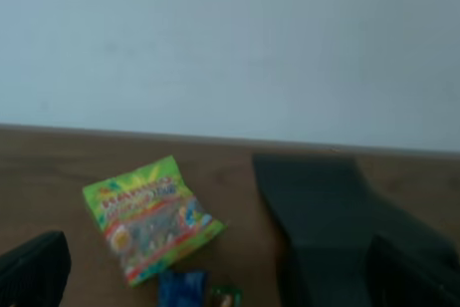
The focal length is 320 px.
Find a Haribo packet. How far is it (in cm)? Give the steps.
Location: (155, 223)
Edge pixels: (105, 238), (190, 192)
Size in the image = sqrt((190 - 105)^2 + (238 - 192)^2) = 97 px
Physical size: about 13.2 cm
Distance = focal length * physical size / size in the image = 320 * 13.2 / 97 = 43.5 cm
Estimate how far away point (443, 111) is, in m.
0.63
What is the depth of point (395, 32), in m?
0.54
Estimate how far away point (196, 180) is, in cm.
52.4
